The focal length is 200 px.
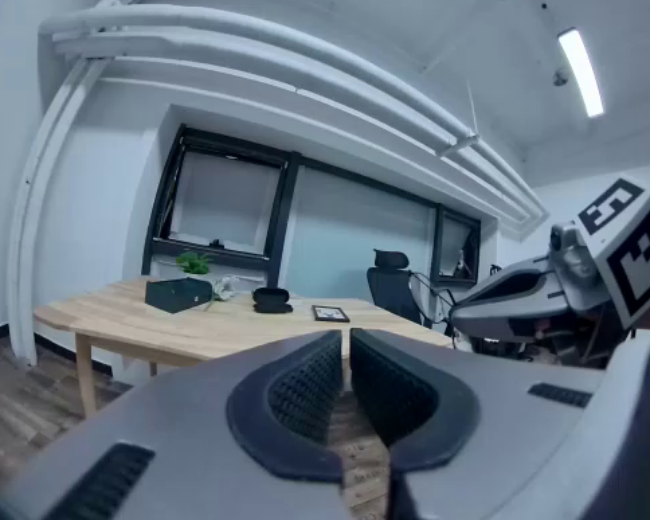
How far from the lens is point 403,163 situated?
1560 mm

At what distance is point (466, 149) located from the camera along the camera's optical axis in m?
1.362

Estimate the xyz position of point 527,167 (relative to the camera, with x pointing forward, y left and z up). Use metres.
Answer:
(2.221, -3.411, 1.489)

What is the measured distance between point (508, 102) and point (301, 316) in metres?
3.330

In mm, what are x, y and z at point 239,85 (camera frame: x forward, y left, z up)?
(993, 590, 1108)

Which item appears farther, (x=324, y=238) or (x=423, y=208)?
(x=423, y=208)

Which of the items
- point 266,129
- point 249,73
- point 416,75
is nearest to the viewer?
point 249,73

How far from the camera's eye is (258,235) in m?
1.630

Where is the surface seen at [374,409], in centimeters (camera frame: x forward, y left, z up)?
(8.4, -2.1, -7.1)

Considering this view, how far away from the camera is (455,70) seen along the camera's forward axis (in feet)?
4.479

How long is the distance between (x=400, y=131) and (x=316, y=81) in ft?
2.364

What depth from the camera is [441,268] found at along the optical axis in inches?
95.07

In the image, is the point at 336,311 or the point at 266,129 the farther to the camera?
the point at 266,129

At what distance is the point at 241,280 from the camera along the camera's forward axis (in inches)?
58.19

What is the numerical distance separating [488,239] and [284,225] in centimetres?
269.8

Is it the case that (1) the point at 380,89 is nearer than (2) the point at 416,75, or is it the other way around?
(1) the point at 380,89

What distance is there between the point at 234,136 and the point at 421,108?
4.447 ft

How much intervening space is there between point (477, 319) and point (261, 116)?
151.8 centimetres

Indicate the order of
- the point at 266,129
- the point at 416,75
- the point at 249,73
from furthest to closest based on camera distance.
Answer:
the point at 416,75 → the point at 266,129 → the point at 249,73

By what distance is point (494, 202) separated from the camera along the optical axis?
2085 mm

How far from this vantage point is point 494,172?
1557 mm

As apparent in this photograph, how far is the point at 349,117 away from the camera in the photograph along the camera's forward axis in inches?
48.55

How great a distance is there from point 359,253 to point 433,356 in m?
1.796
